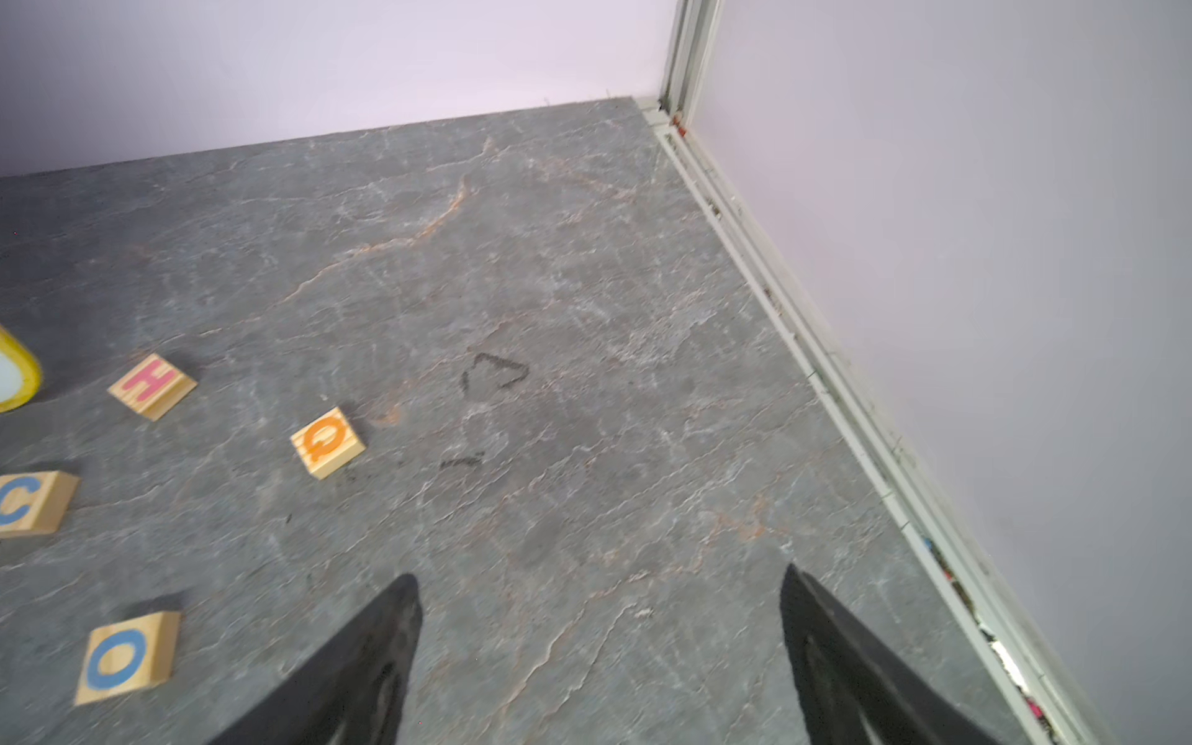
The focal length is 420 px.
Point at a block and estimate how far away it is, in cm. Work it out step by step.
Location: (325, 441)
Edges: (312, 422), (341, 466)
Apparent span = √((341 - 312)² + (466 - 422)²) = 53 px
Actual span ≈ 3.3 cm
Depth = focal length × actual span / apparent span = 420 × 3.3 / 53 = 26.2 cm
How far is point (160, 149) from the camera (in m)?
0.385
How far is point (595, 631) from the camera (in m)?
0.242
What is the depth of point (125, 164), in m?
0.380
